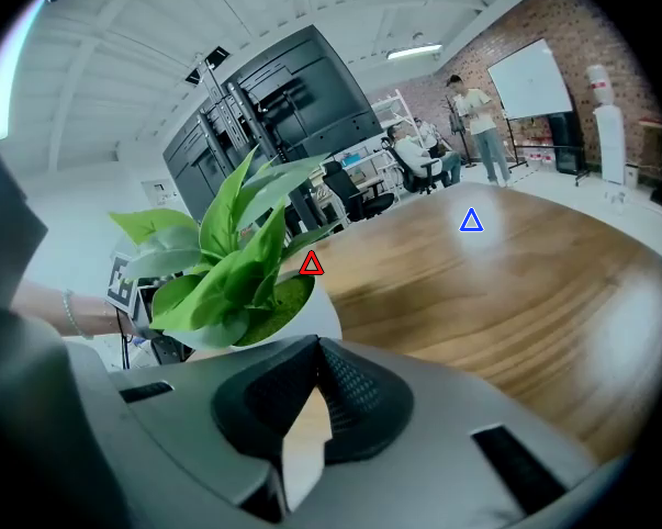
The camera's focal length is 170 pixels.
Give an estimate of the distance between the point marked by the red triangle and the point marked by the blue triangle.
~349 mm
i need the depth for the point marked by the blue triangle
~235 mm
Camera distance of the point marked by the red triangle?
~407 mm
